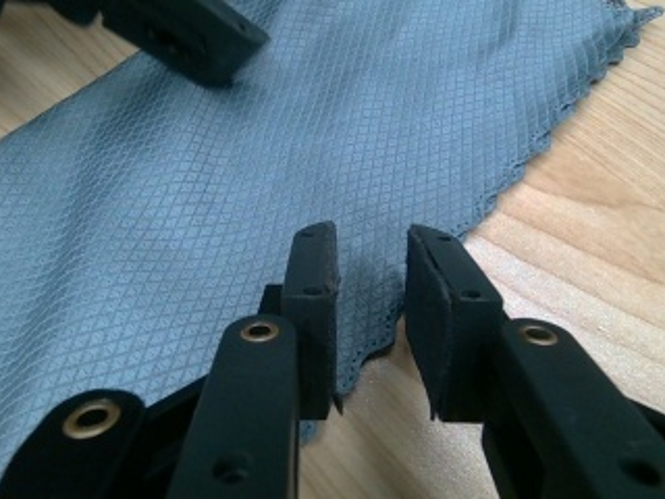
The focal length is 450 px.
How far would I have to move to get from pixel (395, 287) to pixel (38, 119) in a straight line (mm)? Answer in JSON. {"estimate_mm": 120}
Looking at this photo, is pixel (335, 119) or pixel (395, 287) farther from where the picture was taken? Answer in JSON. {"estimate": "pixel (335, 119)"}
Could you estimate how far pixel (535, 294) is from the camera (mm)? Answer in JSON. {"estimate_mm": 114}
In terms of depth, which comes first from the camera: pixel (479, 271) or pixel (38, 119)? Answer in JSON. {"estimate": "pixel (479, 271)"}
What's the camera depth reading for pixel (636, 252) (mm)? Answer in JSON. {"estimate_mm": 119}
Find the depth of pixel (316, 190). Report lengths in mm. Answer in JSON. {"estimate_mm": 121}
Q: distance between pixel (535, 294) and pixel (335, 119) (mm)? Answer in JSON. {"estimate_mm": 75}
